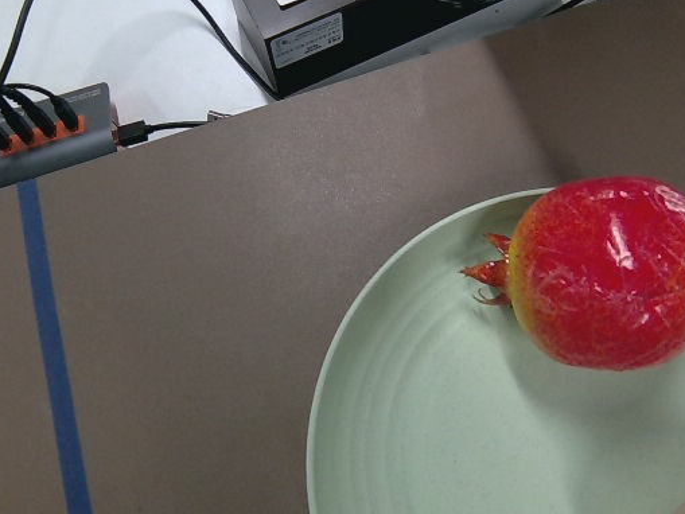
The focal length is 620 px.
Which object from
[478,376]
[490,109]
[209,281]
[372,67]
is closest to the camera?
[478,376]

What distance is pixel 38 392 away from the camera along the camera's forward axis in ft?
0.943

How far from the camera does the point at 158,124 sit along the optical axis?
42.1 cm

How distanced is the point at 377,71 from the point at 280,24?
89mm

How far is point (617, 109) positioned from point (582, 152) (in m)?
0.033

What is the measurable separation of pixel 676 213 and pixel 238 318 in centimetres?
18.9

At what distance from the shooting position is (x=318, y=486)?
0.796 ft

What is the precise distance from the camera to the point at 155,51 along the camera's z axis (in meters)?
0.453

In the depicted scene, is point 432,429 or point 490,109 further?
point 490,109

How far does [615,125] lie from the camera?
12.37 inches

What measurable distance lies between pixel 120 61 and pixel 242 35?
9.2cm

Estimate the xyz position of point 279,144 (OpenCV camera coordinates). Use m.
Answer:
(-0.033, -0.058, 0.320)

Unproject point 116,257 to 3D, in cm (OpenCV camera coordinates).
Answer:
(-11.0, 0.0, 30.5)

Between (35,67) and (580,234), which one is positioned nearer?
(580,234)

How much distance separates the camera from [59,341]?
11.58 inches

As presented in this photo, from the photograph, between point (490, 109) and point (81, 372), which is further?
point (490, 109)

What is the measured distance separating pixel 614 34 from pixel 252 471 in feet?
0.952

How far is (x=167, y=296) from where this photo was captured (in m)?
0.298

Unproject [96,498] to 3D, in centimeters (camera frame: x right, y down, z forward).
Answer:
(-10.6, 10.4, 27.3)

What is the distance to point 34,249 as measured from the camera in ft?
1.011

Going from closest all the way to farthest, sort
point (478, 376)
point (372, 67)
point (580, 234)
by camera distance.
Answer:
point (580, 234) → point (478, 376) → point (372, 67)

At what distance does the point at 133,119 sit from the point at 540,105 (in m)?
0.278

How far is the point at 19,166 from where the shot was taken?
0.398 metres
